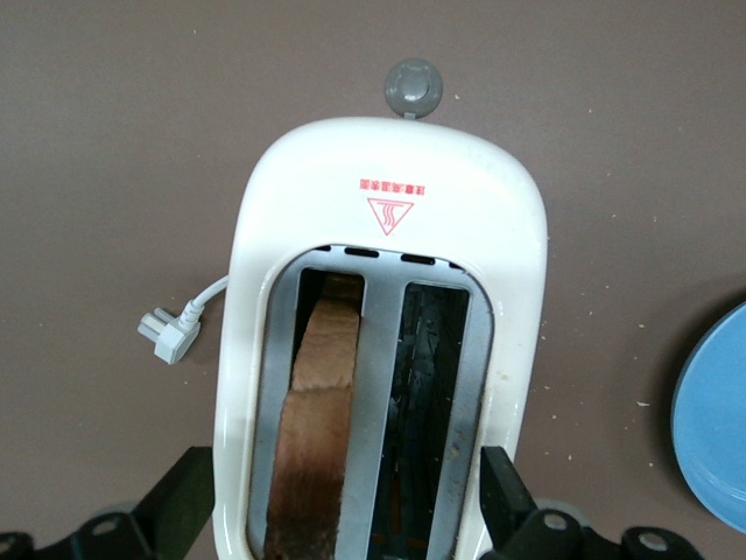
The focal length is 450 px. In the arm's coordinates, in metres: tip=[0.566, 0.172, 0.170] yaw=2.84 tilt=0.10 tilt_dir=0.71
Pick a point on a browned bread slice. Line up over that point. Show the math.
Browned bread slice: at (316, 448)
Going straight down, the gripper lands at: (348, 455)
Gap right in the image ≈ -0.003 m
Gap up in the image ≈ 0.026 m
Image right, in the arm's axes = (cos(yaw), sin(yaw)) = (cos(2.84), sin(2.84)) = (-0.955, 0.297)
Image up, in the arm's axes = (-sin(yaw), cos(yaw)) = (-0.297, -0.955)
Move = gap right × image right + gap up × image up = -0.003 × (-0.955, 0.297) + 0.026 × (-0.297, -0.955) = (-0.005, -0.026) m
New position = tip + move = (0.566, 0.172) + (-0.005, -0.026) = (0.561, 0.146) m
Length of the move = √((-0.005)² + (-0.026)²) = 0.026 m
Lined up before moving (within 0.02 m)? 0.026 ≥ 0.02, so no
